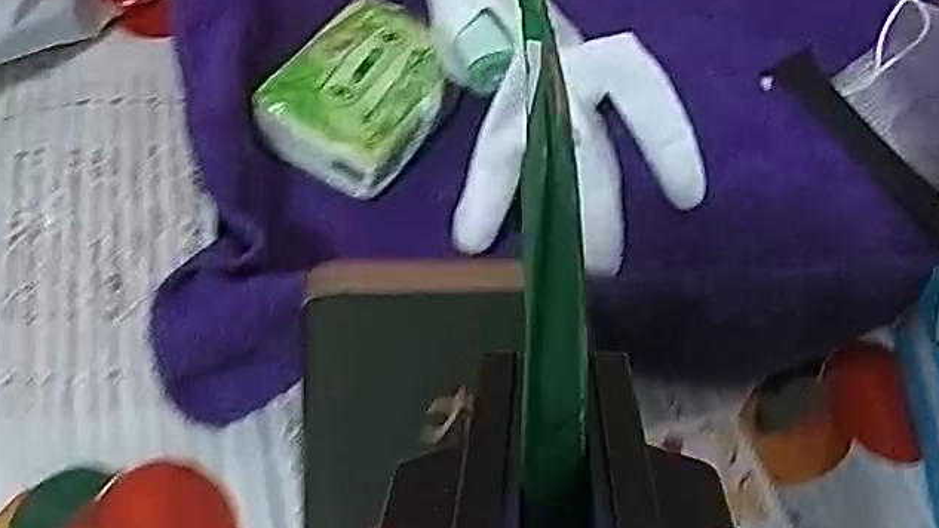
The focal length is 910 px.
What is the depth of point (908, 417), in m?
0.309
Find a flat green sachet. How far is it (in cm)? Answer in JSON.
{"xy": [549, 306], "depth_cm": 10.3}
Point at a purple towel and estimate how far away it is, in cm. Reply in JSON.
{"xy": [712, 143], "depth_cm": 37.7}
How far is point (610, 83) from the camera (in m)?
0.347
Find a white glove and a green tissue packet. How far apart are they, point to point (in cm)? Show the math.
White glove: pixel (647, 111), depth ≈ 34.6 cm
Green tissue packet: pixel (349, 113), depth ≈ 32.0 cm
Offset in the image plane ≈ 10.9 cm
Depth offset = 34.6 - 32.0 = 2.6 cm
Distance = √(offset in the image plane² + depth offset²) = √(10.9² + 2.6²) = 11.2 cm
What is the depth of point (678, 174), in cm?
34.3
